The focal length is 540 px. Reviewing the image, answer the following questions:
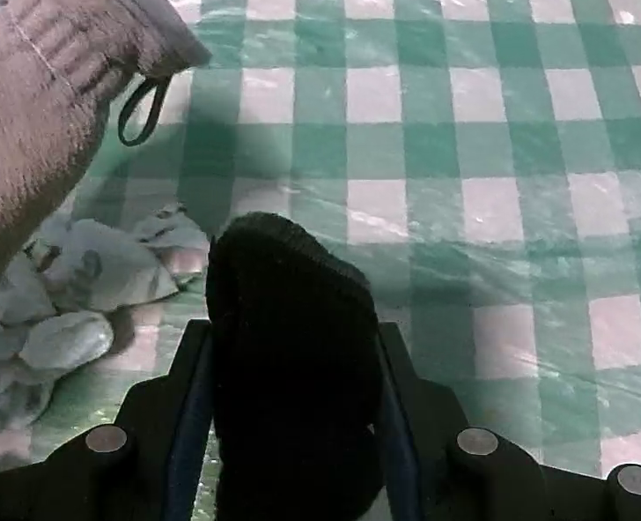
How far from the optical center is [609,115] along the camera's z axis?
0.277 metres

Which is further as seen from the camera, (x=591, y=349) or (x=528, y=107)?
(x=528, y=107)

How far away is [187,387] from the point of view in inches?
3.71

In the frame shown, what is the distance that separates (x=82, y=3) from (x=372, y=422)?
0.346ft

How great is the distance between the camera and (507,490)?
0.226 feet

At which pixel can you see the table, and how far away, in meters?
[535, 162], 0.275 meters

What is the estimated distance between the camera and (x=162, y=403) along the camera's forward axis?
9.0cm

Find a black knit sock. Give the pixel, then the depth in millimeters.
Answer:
(289, 383), 105 millimeters

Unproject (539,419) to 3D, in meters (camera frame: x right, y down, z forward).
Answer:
(0.101, 0.075, 0.230)

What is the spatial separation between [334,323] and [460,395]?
0.511 ft

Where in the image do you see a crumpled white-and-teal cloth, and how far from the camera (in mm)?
[77,303], 227 mm

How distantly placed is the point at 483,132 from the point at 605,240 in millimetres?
89

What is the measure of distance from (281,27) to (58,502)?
0.968 ft

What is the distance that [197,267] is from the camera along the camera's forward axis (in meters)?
0.247

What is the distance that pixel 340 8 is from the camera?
303mm

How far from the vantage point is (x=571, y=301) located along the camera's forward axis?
0.248m

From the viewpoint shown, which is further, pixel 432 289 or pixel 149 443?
pixel 432 289

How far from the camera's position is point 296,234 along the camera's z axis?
10.8cm

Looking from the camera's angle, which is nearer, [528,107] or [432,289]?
[432,289]

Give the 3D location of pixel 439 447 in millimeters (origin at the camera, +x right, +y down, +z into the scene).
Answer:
(19, 30, 81)
